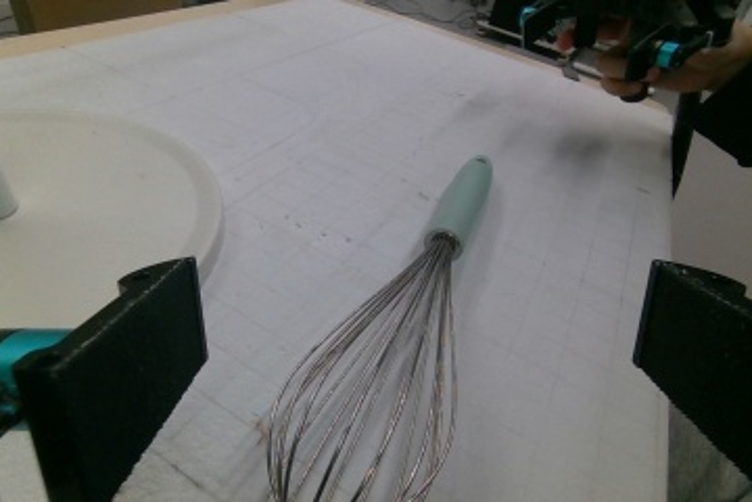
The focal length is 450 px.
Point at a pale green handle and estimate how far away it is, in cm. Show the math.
Position in the image: (460, 203)
Endpoints: (444, 194), (482, 211)
Size in the image = √((482 - 444)² + (211 - 194)²) = 42 px
Actual size ≈ 2.5 cm
Distance = focal length × actual size / size in the image = 450 × 2.5 / 42 = 26.8 cm
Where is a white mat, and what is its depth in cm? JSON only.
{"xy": [347, 126], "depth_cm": 36.9}
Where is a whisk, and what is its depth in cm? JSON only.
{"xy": [389, 356], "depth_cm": 20.0}
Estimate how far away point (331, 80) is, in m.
0.438
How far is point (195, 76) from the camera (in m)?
0.393
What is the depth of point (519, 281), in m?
0.256
